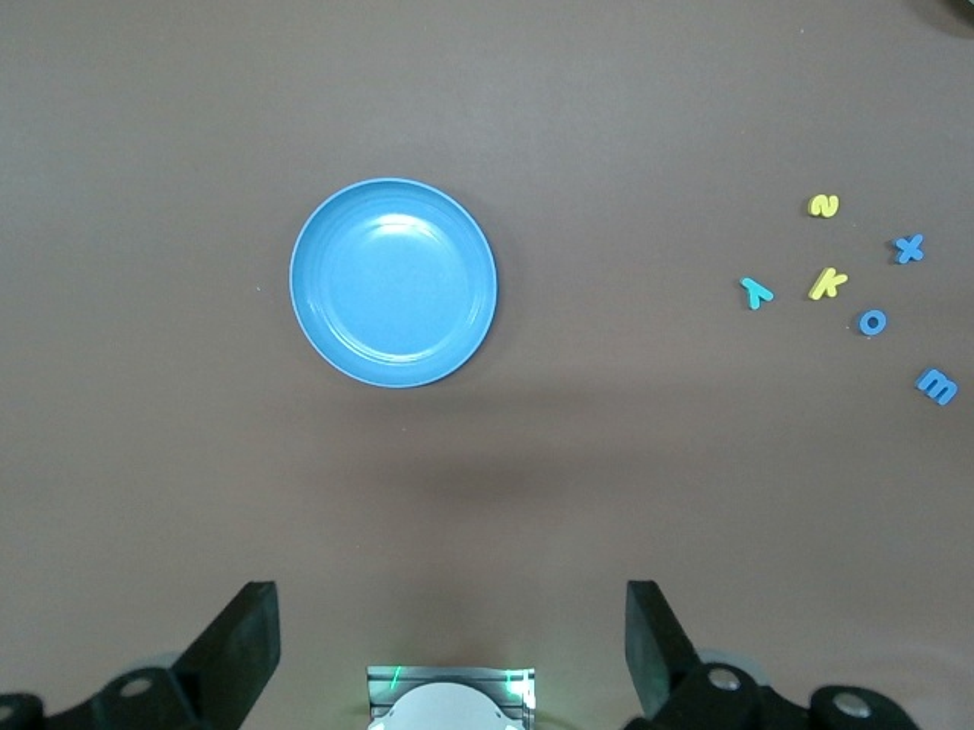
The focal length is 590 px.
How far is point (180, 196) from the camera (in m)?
0.57
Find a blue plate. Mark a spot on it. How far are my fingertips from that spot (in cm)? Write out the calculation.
Where the fingertips would meet: at (454, 594), depth ≈ 16.4 cm
Blue plate: at (393, 274), depth ≈ 57.0 cm
Ahead = object depth − fingertip depth = 57.0 − 16.4 = 40.6 cm
Right of the fingertips ≈ -8.5 cm
Down from the fingertips ≈ -15.6 cm
Straight-line distance = √(ahead² + right² + down²) = √(40.6² + (-8.5)² + (-15.6)²) = 44.3 cm
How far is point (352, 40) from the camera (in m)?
0.53
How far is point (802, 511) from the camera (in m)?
0.62
